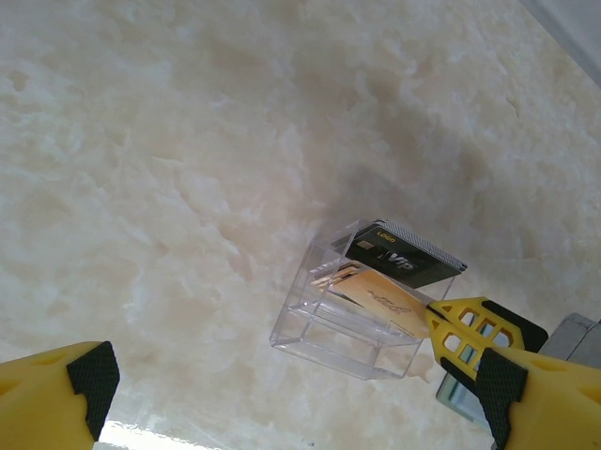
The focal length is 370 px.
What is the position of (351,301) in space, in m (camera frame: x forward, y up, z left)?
(0.322, -0.064, -0.050)

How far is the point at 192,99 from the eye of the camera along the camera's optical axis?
0.29 meters

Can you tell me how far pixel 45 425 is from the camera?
6.9cm

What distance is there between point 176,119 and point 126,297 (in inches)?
5.48

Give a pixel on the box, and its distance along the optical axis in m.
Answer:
(319,328), 0.324 m

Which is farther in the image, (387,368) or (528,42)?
(528,42)

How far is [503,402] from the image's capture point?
0.08 metres

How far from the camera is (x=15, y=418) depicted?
6.2cm

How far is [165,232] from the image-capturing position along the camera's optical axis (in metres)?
0.28

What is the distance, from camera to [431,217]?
1.227 ft

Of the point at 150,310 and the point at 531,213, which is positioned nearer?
the point at 150,310

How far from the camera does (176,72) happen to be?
28.4cm

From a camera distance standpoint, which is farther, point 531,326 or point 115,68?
point 115,68

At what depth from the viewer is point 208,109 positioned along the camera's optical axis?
29.3cm

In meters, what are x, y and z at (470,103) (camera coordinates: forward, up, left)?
(0.394, 0.134, -0.189)

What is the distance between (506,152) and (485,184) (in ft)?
0.17

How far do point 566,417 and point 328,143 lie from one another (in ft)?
0.95

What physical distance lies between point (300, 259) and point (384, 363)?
134 mm
